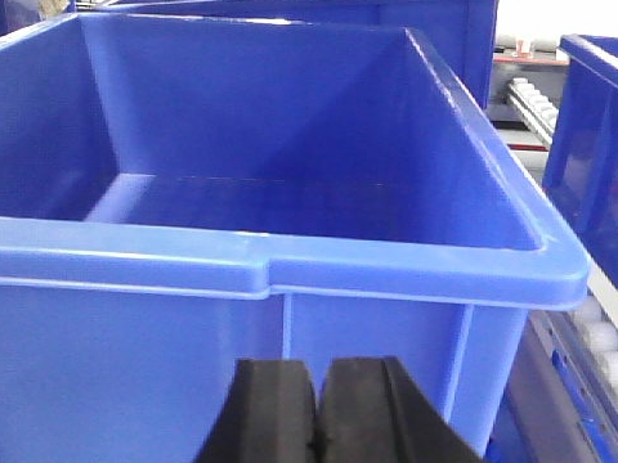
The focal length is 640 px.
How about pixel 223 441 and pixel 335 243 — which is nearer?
pixel 223 441

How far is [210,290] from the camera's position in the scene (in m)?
0.231

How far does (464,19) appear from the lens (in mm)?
744

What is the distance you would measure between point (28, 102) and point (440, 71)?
1.104 ft

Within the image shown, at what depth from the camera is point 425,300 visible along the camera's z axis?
0.762 feet

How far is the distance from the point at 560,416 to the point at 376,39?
1.304ft

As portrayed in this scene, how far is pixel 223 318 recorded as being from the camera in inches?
9.72

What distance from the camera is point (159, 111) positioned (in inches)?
26.75

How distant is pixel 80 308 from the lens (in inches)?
9.73

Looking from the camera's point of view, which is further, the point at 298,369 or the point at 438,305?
the point at 438,305

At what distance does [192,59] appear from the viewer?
2.141 feet

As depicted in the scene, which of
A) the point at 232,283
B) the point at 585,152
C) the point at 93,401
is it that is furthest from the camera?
the point at 585,152

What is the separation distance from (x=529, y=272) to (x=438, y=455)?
0.513ft

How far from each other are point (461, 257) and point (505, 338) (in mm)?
44

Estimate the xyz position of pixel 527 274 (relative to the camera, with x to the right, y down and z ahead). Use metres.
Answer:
(0.077, 0.015, 0.226)

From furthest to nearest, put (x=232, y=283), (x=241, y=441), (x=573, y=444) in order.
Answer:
(x=573, y=444) → (x=232, y=283) → (x=241, y=441)

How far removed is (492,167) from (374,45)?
0.365m

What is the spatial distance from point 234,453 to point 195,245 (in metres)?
0.153

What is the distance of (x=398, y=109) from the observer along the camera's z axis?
2.120 feet

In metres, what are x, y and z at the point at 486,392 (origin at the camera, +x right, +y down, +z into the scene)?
(0.073, 0.067, 0.266)

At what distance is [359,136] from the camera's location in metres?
0.684

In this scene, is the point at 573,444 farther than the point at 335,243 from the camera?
Yes

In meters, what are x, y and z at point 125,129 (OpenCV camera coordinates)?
(-0.197, -0.110, 0.691)
